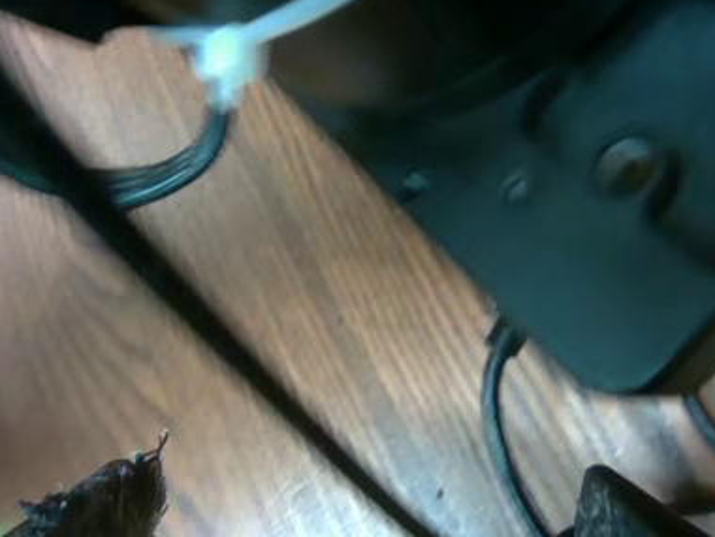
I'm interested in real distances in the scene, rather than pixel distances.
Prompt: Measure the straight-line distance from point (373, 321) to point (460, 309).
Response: ~32 mm

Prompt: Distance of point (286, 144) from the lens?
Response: ~245 mm

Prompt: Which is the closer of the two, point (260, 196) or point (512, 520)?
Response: point (512, 520)

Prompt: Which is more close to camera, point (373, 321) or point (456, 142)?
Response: point (456, 142)

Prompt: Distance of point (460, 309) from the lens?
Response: ~193 mm

